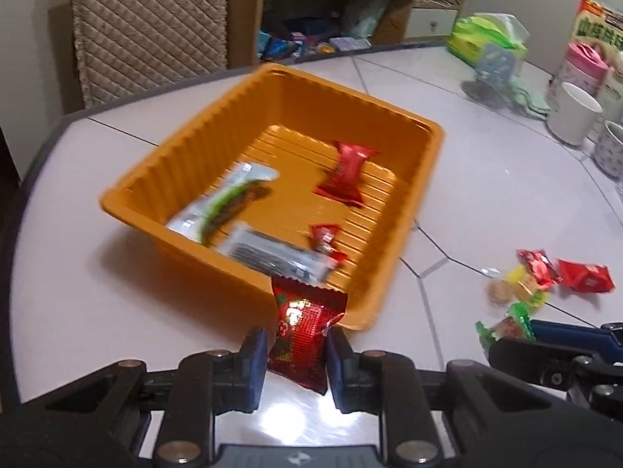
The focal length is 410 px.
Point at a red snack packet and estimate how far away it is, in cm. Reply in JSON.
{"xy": [301, 336], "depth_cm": 15.2}
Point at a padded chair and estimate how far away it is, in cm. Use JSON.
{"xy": [146, 1], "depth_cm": 87.8}
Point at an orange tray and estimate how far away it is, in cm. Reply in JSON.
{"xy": [211, 121], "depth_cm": 36.7}
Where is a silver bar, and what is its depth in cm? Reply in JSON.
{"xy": [276, 260], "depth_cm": 31.6}
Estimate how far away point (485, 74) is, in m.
0.587
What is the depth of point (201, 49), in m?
1.059
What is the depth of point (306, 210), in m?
0.389
